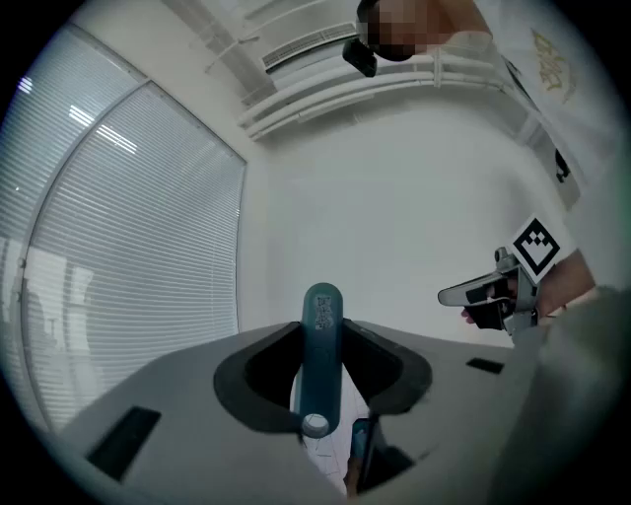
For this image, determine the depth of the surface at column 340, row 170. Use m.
1.121
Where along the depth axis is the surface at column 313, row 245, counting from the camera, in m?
1.060
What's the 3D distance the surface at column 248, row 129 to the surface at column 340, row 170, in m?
0.999
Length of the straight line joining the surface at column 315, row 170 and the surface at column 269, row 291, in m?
1.088
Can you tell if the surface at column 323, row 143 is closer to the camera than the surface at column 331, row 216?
No.
